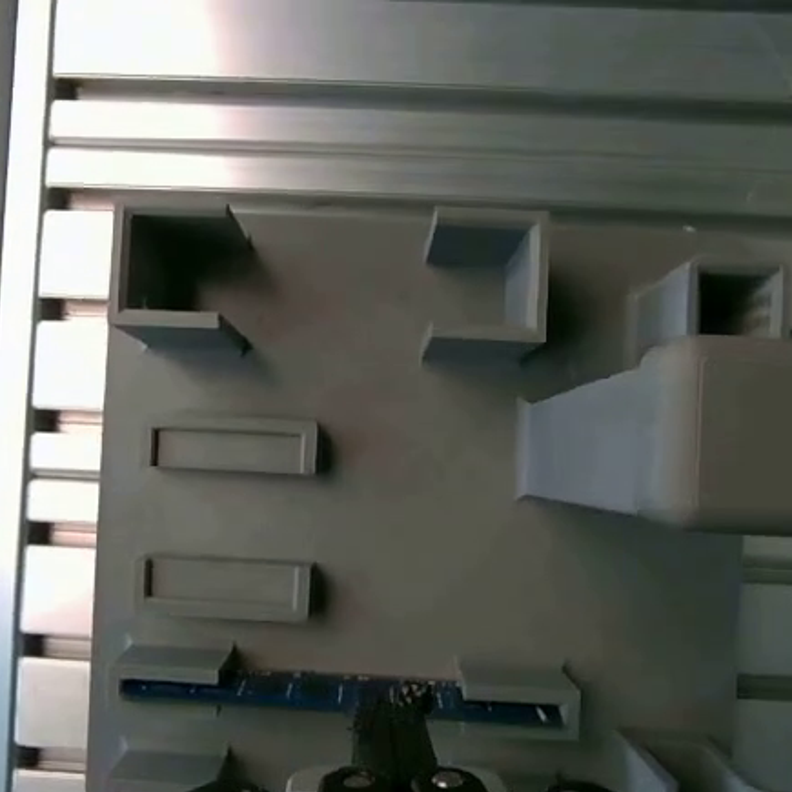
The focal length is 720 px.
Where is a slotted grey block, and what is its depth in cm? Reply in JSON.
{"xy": [203, 587], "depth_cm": 23.4}
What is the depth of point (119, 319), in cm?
20.7
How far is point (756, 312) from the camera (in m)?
0.209
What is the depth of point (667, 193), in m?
0.247
